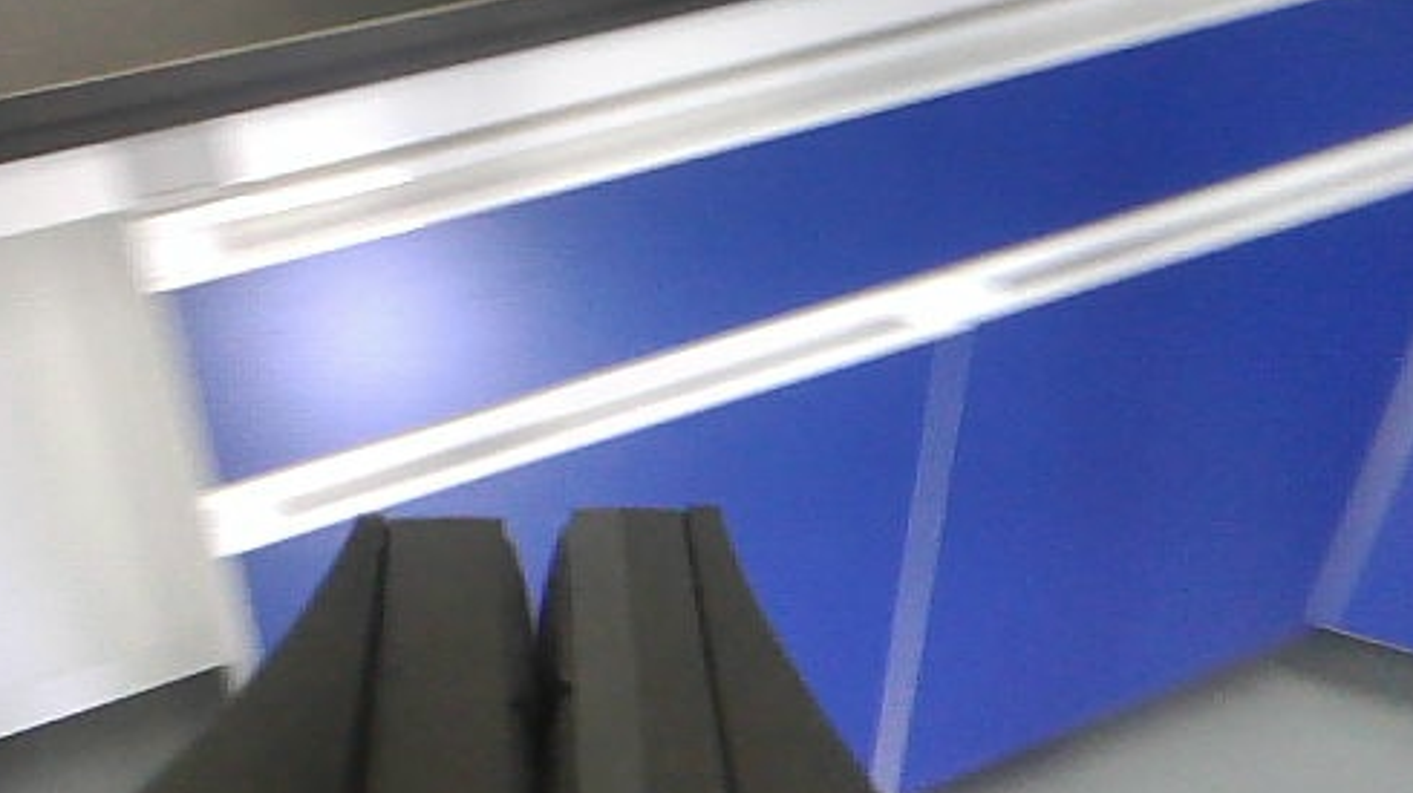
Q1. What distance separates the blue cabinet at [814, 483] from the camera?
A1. The blue cabinet at [814, 483] is at a depth of 768mm.

